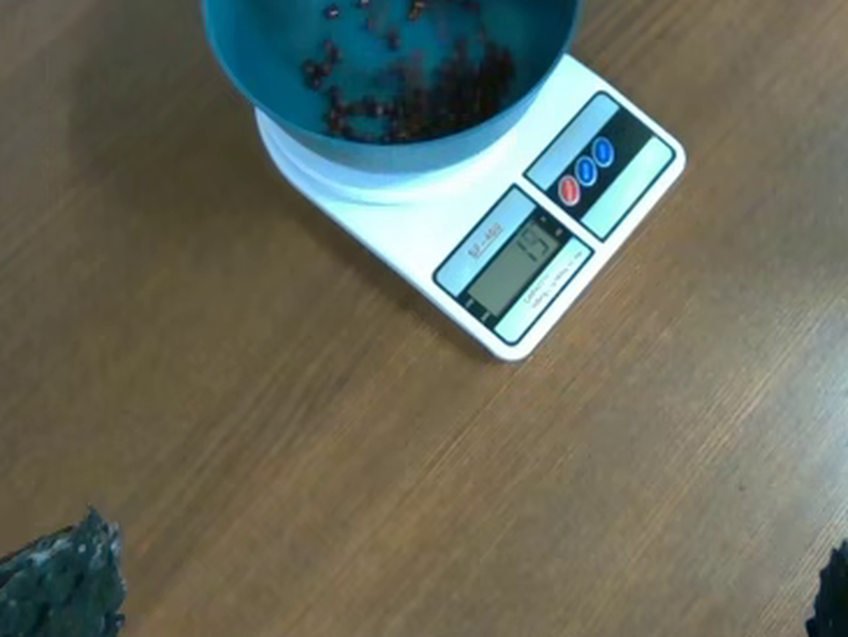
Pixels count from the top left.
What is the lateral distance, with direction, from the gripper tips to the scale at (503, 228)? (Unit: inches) Right: 0.5 in
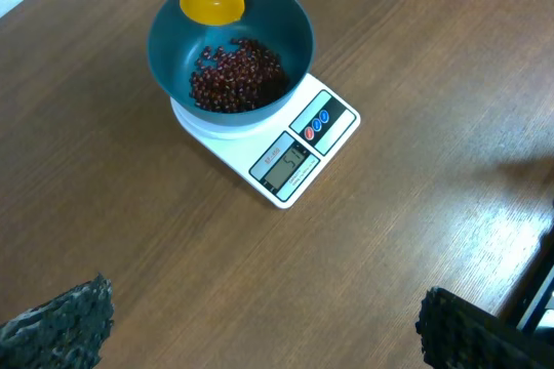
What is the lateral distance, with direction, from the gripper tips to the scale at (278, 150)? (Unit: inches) Right: 0.3 in
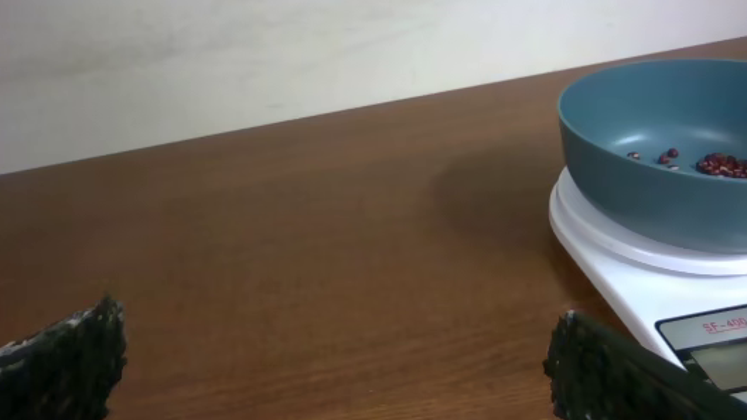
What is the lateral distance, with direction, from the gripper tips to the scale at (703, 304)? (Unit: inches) Right: 7.9 in
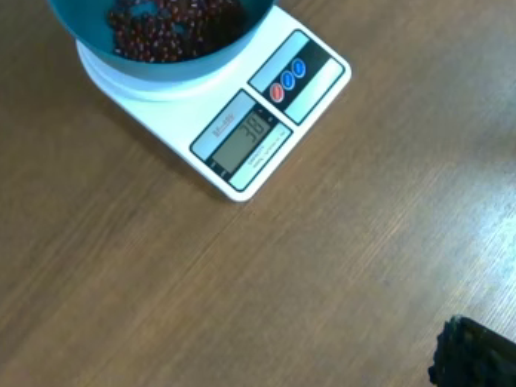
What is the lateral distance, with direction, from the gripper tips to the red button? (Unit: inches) Right: 1.8 in
